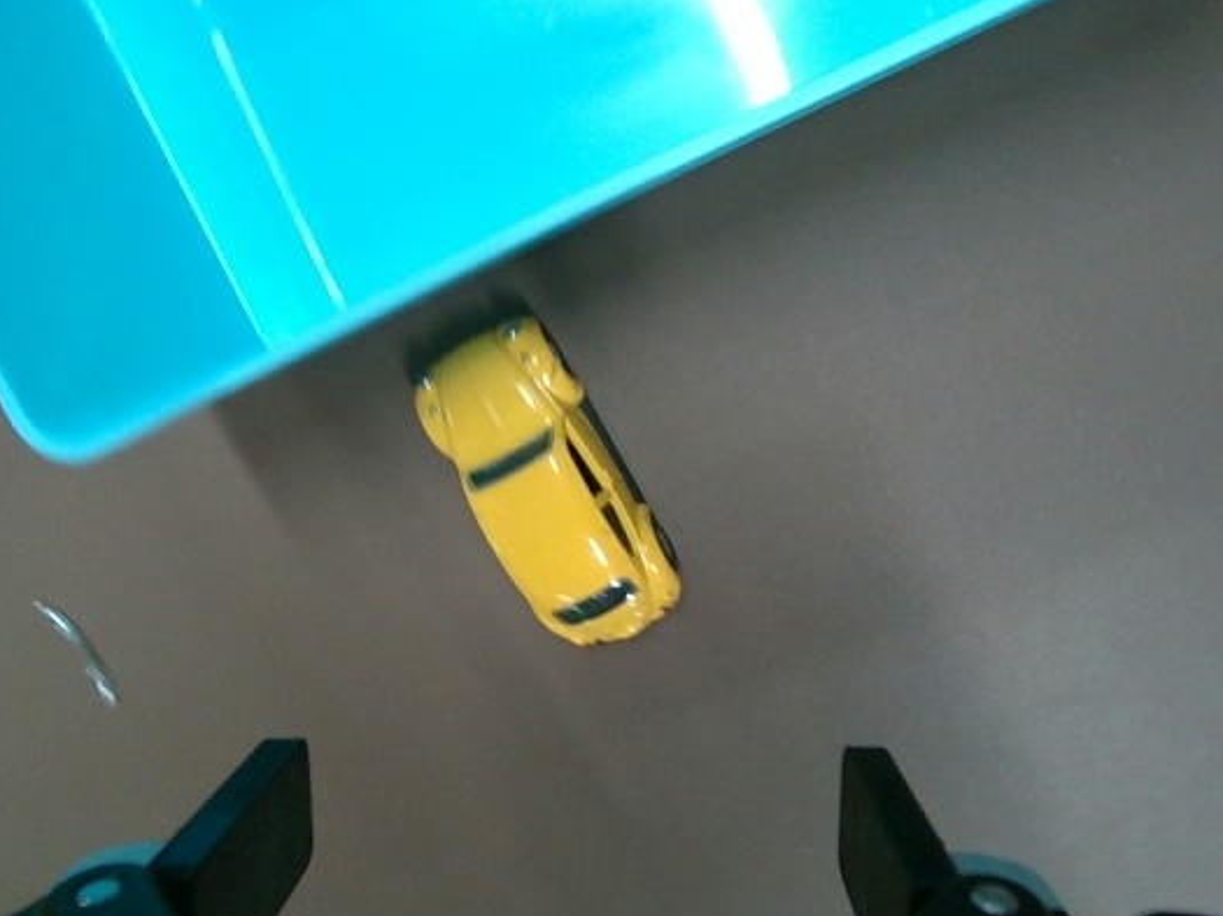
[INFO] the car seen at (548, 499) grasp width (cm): 5.0
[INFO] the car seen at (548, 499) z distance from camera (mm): 265
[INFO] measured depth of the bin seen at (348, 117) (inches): 10.9
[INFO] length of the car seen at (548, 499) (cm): 10.8
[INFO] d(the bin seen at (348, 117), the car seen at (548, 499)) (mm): 134
